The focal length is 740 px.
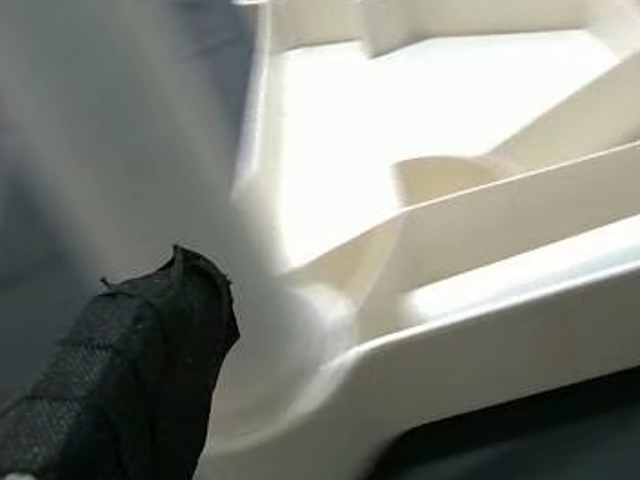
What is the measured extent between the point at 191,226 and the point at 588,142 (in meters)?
0.154

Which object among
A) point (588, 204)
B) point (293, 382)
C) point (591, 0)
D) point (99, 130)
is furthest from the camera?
point (591, 0)

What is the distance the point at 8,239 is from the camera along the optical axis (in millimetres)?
389

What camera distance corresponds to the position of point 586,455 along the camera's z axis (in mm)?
181

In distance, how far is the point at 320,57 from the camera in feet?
1.436

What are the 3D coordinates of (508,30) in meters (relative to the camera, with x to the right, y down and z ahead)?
(0.104, -0.116, 0.394)

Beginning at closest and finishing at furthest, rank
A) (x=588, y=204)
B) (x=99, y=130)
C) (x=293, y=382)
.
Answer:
(x=99, y=130) → (x=293, y=382) → (x=588, y=204)

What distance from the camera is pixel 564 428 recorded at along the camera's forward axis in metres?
0.189

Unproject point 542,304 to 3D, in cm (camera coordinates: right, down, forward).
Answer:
(5.6, 1.6, 18.0)

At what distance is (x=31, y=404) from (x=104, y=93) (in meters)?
0.084

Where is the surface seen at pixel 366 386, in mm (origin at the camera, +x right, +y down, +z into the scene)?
(12, 36, 183)

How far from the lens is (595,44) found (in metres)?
0.345

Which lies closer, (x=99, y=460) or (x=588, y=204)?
(x=99, y=460)

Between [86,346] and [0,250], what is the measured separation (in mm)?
333

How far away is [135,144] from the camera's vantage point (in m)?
0.148

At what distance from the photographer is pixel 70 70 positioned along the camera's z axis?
0.139 meters

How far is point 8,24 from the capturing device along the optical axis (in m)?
0.133

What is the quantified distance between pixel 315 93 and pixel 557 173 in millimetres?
196

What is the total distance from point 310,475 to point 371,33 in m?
0.291

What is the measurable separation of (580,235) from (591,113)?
70 mm

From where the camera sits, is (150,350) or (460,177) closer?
(150,350)

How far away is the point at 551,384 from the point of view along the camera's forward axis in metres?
0.193

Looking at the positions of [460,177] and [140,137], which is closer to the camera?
[140,137]
